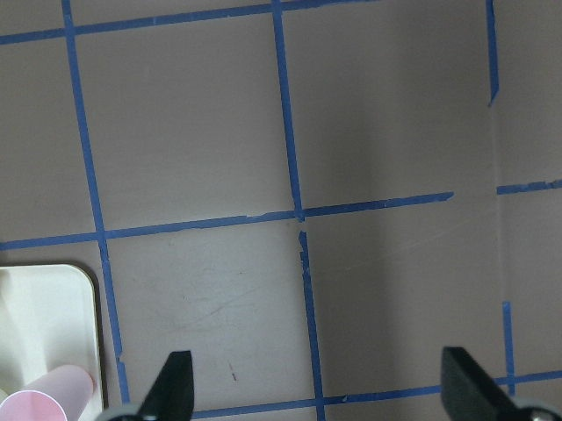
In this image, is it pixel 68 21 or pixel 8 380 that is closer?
pixel 68 21

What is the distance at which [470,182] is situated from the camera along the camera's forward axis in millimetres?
485

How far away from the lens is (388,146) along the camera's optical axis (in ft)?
1.574

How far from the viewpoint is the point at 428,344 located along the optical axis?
0.503m

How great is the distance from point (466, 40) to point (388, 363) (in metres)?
0.396

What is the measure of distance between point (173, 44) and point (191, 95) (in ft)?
0.199

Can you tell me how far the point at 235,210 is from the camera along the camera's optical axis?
1.593 ft

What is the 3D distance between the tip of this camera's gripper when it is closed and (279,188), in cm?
33.5

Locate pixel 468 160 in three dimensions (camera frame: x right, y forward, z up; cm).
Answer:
(21.9, 48.2, 6.2)

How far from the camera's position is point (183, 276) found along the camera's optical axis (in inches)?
19.40

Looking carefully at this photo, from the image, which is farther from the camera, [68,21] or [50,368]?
[50,368]

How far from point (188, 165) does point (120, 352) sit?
0.805 ft

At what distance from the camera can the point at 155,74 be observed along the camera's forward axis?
47.0 cm

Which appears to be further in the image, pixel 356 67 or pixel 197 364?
pixel 197 364

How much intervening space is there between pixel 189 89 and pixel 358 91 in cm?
19.7

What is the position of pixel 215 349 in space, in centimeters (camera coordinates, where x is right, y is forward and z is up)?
(-8.3, 50.2, -16.9)

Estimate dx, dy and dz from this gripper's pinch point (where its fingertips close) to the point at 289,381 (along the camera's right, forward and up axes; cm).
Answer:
(-0.5, 34.6, -15.4)

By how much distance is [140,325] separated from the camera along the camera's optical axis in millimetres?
498

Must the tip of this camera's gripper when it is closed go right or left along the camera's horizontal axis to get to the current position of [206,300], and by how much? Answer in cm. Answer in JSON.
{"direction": "left", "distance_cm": 10.6}

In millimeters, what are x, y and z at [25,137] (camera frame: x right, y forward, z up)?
(-302, 476, 88)

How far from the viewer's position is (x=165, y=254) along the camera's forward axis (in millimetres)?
490

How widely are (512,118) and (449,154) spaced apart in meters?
0.085

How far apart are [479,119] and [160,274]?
422 millimetres

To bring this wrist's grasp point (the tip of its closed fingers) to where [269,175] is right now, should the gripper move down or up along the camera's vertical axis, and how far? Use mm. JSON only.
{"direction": "up", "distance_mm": 101}

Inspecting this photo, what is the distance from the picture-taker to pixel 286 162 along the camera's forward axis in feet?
1.577
